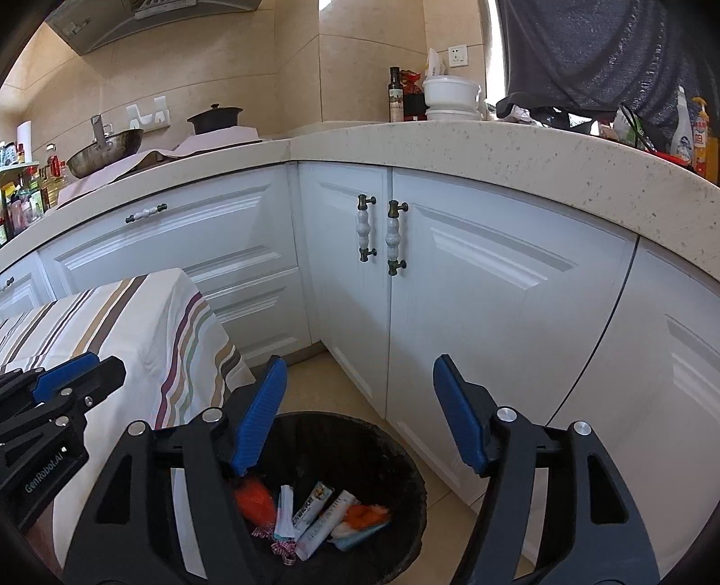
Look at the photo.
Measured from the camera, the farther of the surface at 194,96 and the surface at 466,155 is the surface at 194,96.
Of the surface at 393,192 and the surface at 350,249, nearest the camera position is the surface at 393,192.
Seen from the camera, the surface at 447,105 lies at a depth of 0.641 metres.
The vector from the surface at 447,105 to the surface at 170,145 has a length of 1.064 metres.
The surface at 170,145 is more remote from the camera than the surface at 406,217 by 0.447 metres.
